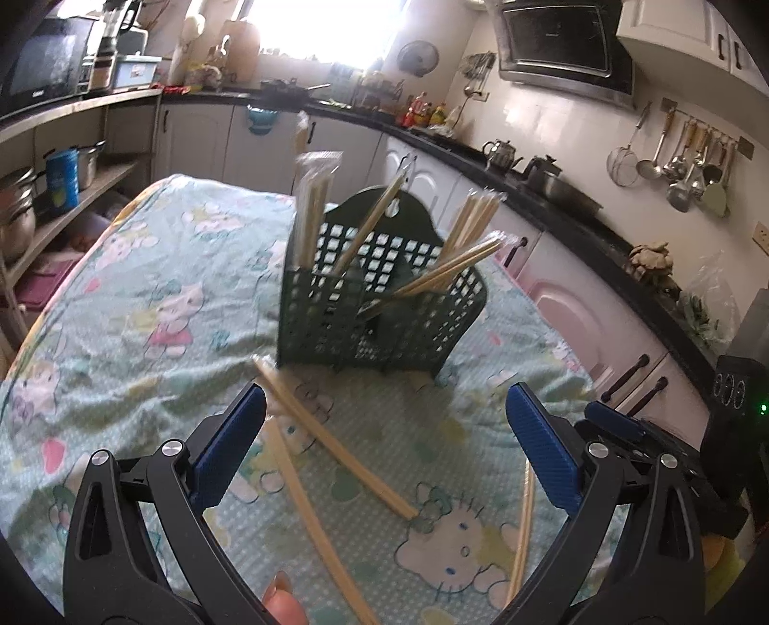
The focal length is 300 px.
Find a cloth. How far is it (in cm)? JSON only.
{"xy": [158, 246], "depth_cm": 32.1}
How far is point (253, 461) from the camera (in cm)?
18.2
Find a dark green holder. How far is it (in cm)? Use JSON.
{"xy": [321, 328], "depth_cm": 24.7}
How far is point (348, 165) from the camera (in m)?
1.52
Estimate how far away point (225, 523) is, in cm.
13.7
